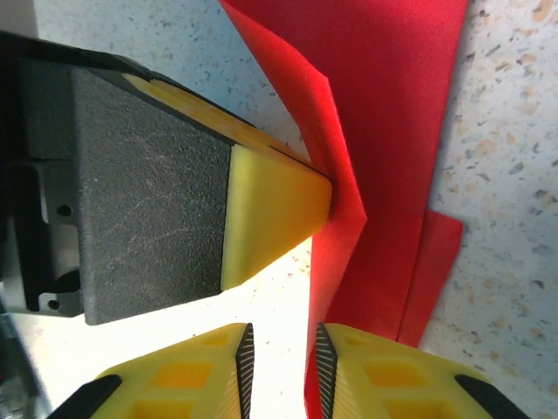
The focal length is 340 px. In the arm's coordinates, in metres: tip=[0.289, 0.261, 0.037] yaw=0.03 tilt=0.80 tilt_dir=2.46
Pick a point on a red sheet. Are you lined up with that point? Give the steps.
Red sheet: pixel (359, 69)
Going straight down, the gripper lands at: (332, 319)
Error right in the picture ≈ 0.012 m
Error up in the picture ≈ 0.080 m
Picture right, in the arm's axes = (cos(yaw), sin(yaw)) = (cos(0.03), sin(0.03)) = (1.000, 0.030)
Picture up, in the arm's axes = (-sin(yaw), cos(yaw)) = (-0.030, 1.000)
Move = error right · picture right + error up · picture up = 0.012 · (1.000, 0.030) + 0.080 · (-0.030, 1.000) = (0.010, 0.080) m
Goal = tip + move = (0.289, 0.261) + (0.010, 0.080) = (0.299, 0.341) m
Length of the move = √(0.010² + 0.080²) = 0.081 m
Lined up (within 0.02 m)? 0.081 ≥ 0.02, so no
